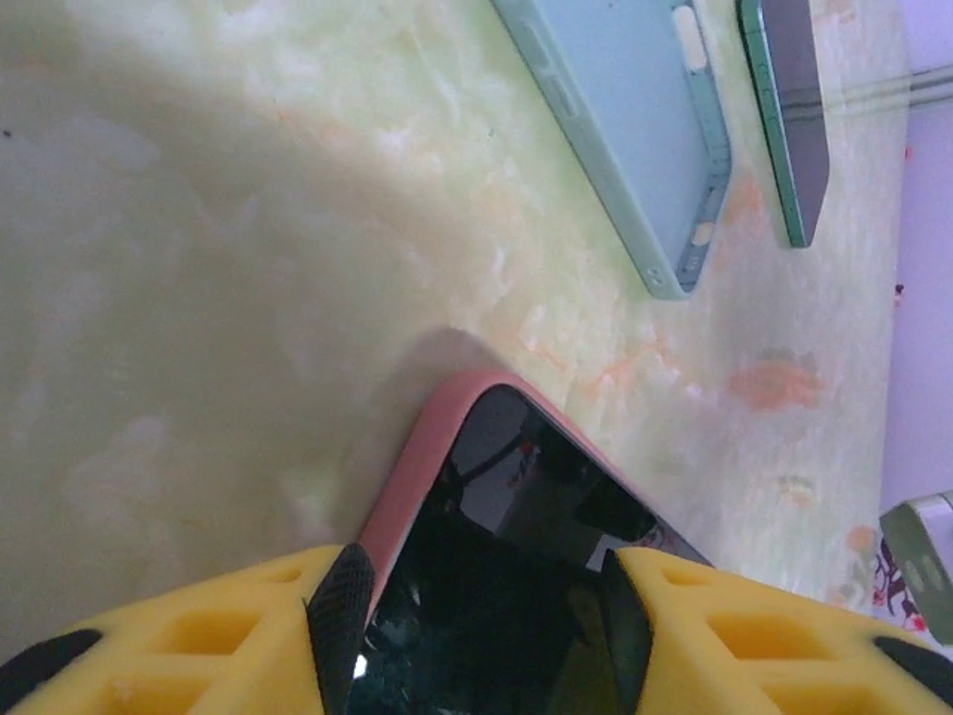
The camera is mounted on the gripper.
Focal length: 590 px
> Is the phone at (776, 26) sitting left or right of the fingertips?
From what I can see, right.
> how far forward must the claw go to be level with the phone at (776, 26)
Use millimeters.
Estimated 221 mm.
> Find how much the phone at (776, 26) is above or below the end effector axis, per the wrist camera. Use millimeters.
75 mm up relative to the gripper axis.
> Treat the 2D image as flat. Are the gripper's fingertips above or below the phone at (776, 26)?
In the 2D image, the gripper's fingertips are below the phone at (776, 26).
